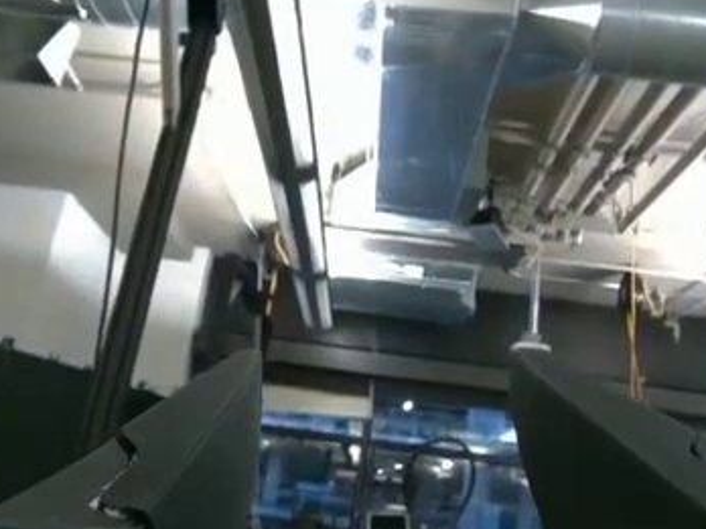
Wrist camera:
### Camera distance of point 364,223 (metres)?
approximately 3.923 m

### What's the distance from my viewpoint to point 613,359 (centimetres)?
approximately 478.8 cm

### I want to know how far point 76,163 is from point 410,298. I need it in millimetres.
approximately 2411 mm

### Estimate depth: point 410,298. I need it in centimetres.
approximately 475.0 cm

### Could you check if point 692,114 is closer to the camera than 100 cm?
no

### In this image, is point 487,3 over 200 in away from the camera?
no

